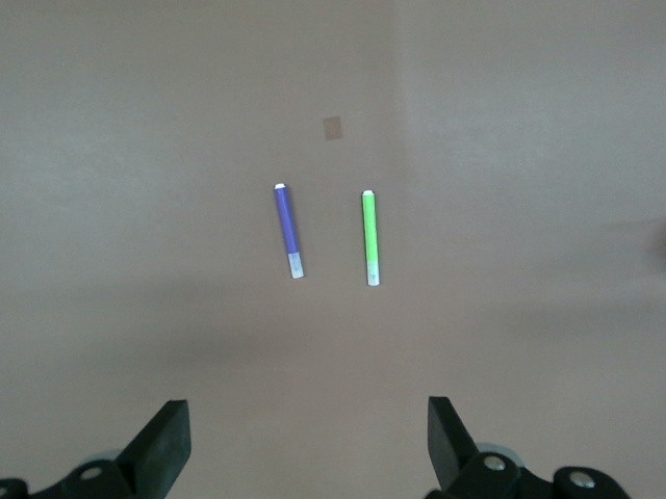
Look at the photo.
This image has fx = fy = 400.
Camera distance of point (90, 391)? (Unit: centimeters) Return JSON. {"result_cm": 59.6}
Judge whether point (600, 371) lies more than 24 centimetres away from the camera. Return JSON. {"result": true}
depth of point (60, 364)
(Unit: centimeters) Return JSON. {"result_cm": 59.1}
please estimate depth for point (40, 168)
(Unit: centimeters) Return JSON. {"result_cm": 55.6}
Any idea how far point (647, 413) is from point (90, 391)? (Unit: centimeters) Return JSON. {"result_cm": 83.6}
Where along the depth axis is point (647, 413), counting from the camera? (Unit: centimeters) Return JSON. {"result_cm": 60.1}
